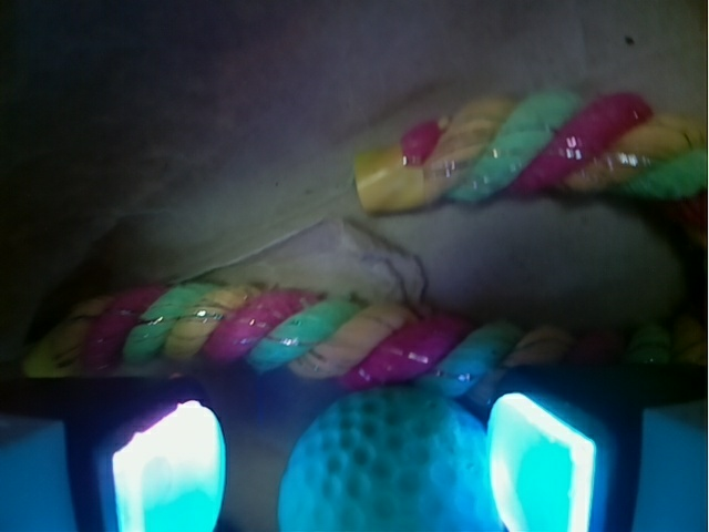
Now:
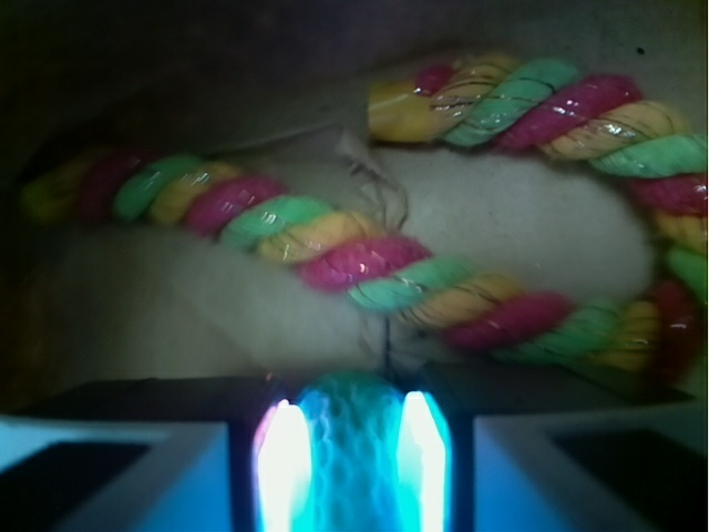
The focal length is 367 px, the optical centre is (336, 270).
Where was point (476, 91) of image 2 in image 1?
moved
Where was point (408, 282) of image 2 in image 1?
moved
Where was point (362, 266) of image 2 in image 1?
moved
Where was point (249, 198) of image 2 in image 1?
moved
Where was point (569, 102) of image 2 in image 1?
moved
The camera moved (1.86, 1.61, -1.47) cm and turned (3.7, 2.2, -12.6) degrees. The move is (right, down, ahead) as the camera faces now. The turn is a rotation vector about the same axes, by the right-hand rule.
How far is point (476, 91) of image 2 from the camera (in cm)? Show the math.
Same point in image 1: it moved, so can't triangulate
Estimated depth ~ 7.4 cm
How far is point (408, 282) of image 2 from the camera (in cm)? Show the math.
Same point in image 1: it moved, so can't triangulate
Estimated depth ~ 7.7 cm
